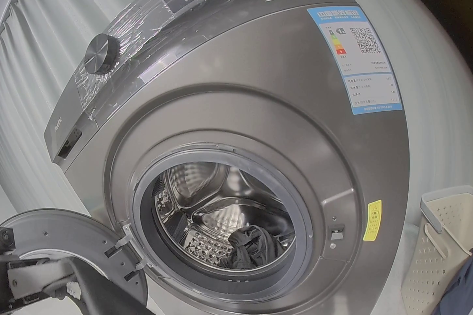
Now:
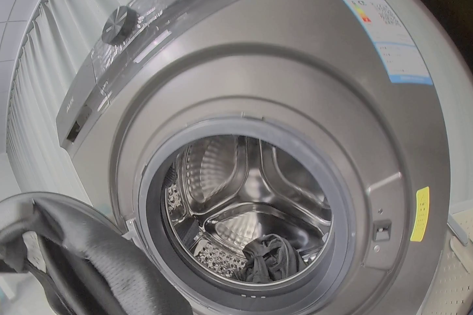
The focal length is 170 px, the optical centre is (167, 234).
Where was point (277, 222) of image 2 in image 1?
[258, 212]
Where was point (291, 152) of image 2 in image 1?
[256, 177]
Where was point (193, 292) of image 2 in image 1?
[186, 281]
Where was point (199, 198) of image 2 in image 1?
[186, 193]
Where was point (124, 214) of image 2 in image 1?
[120, 220]
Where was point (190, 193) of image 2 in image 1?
[176, 188]
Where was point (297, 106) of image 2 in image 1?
[263, 139]
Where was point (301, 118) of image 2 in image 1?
[266, 148]
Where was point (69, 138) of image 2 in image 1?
[60, 155]
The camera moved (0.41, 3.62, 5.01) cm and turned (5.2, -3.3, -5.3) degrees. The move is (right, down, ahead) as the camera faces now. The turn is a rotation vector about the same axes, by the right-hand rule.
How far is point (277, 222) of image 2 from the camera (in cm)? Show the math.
Match in image 1: (258, 212)
Lens distortion: too large to triangulate
Estimated depth ≈ 43.8 cm
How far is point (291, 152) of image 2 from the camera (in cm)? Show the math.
Match in image 1: (256, 177)
Lens distortion: too large to triangulate
Estimated depth ≈ 12.7 cm
